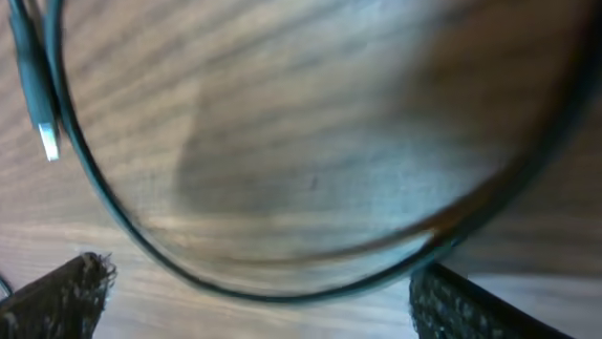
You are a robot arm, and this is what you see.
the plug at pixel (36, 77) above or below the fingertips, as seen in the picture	above
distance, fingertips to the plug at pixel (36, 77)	4 inches
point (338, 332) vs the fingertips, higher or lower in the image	lower
